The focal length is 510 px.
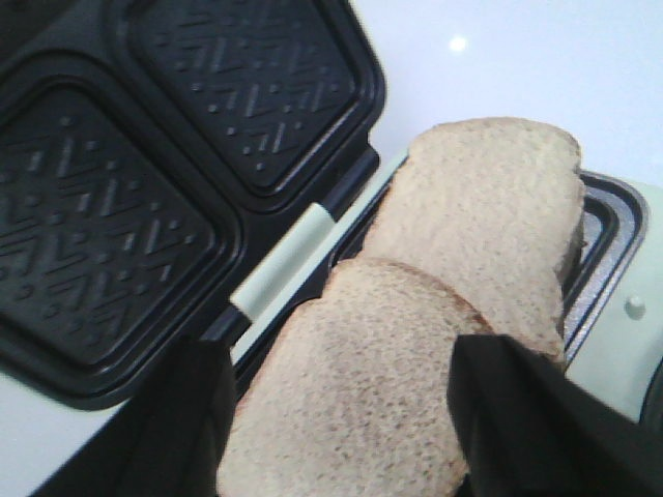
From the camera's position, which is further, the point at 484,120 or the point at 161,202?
the point at 484,120

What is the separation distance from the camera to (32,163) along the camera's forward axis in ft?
0.675

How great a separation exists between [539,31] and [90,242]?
38.3cm

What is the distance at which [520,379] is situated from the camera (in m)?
0.088

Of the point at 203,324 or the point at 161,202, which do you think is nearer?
the point at 161,202

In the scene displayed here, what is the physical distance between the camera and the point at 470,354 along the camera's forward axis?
9.6 centimetres

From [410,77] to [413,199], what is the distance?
0.223 metres

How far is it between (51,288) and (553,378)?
21.1cm

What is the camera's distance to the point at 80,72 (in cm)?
20.5

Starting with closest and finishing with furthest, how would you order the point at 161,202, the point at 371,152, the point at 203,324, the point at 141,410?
1. the point at 141,410
2. the point at 161,202
3. the point at 203,324
4. the point at 371,152

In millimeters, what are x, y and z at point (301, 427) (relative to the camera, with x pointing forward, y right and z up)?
(216, -11, -80)

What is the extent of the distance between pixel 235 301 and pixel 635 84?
12.12 inches

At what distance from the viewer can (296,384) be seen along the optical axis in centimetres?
22.6

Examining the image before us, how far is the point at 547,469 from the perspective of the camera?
69 mm

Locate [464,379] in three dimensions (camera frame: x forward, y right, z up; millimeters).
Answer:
(95, 25, -27)

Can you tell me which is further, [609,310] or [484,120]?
[484,120]

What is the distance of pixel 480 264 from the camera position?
0.229 meters

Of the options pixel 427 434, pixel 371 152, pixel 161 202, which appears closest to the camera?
pixel 427 434

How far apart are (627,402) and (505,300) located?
5.6 centimetres

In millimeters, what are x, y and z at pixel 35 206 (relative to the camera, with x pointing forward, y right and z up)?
(211, -120, 12)

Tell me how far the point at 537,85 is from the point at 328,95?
189 millimetres

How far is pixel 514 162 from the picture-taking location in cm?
25.5

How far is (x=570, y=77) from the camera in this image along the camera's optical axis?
0.381 meters
